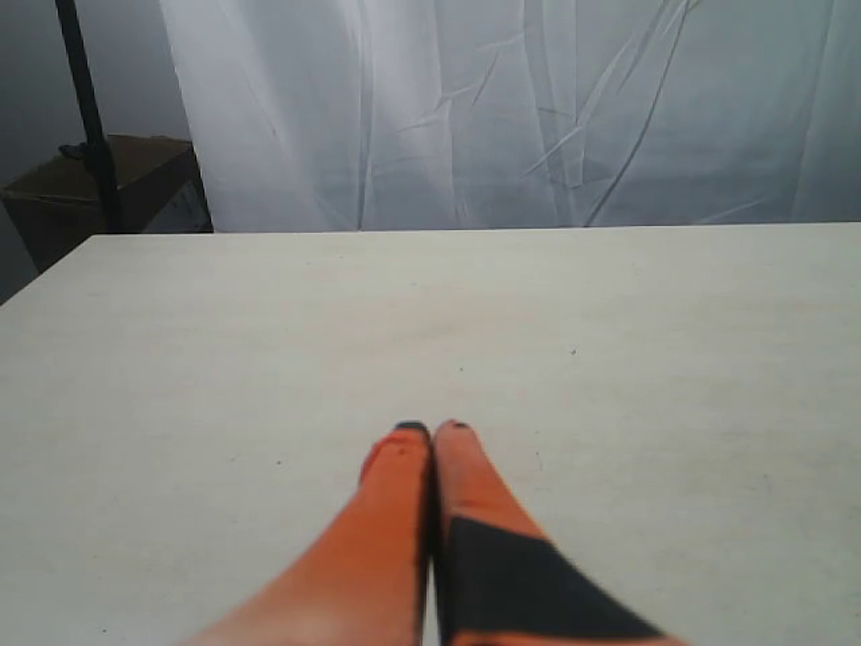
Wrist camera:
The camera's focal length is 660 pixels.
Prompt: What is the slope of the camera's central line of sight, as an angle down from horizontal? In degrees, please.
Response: 31

